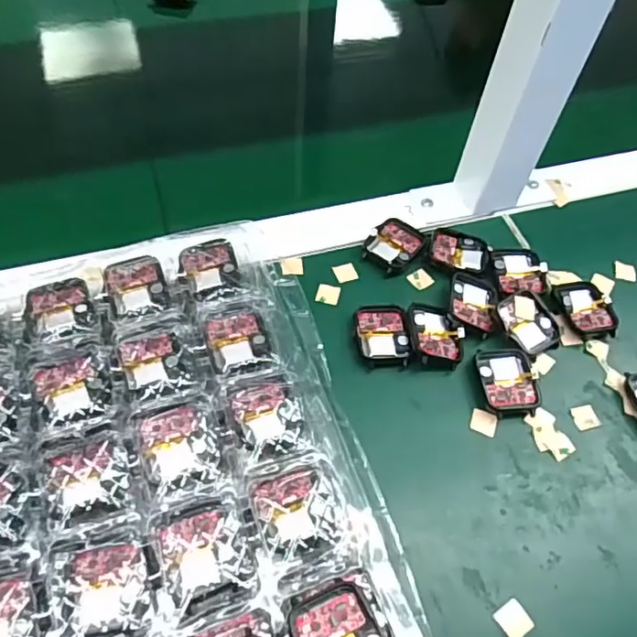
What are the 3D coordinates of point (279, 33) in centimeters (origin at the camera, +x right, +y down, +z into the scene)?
(-5.2, -38.2, 73.2)

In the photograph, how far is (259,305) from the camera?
0.343m

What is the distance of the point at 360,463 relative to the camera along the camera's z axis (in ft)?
0.958

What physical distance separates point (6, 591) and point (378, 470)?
196 millimetres

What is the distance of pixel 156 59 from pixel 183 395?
0.494m

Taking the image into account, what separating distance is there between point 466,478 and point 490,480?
14mm

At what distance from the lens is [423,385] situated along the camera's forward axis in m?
0.357

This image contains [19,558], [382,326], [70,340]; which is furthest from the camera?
[382,326]

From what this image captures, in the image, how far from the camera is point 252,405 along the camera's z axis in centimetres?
31.0

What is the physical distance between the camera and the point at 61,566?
260 millimetres

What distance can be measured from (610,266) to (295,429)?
0.283m

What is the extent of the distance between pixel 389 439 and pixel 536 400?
0.098m

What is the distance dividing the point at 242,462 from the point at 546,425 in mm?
191

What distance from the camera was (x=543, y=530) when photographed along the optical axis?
12.26 inches

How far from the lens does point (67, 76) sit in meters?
0.623

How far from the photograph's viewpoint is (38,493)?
10.85 inches

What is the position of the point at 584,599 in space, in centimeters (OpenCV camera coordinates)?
(14.2, 15.0, 29.3)

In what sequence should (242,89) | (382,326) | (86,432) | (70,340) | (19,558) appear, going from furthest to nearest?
(242,89) → (382,326) → (70,340) → (86,432) → (19,558)

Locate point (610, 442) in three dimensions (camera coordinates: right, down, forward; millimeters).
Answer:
(182, 77, 341)

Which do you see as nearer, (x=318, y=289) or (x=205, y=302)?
(x=205, y=302)

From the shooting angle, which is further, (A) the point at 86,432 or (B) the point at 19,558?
(A) the point at 86,432

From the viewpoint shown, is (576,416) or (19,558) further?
(576,416)

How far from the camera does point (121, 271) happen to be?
1.170 ft
